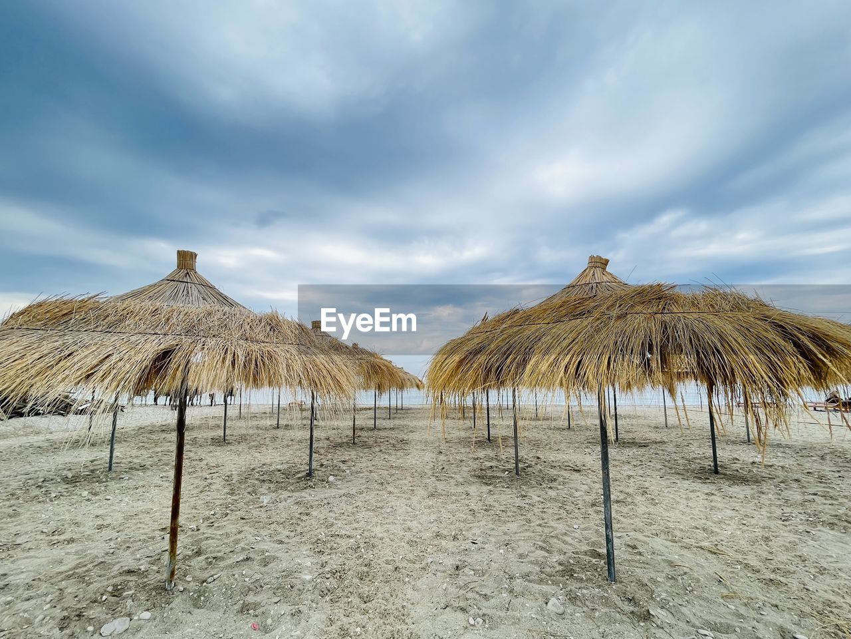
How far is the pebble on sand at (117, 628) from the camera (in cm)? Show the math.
Edges: (99, 631), (130, 622)
Actual size ≈ 21.9 cm
Size in the image = √((130 - 99)² + (631 - 622)²) = 32 px
Focal length ≈ 370 px
Distance = focal length × actual size / size in the image = 370 × 21.9 / 32 = 253.2 cm
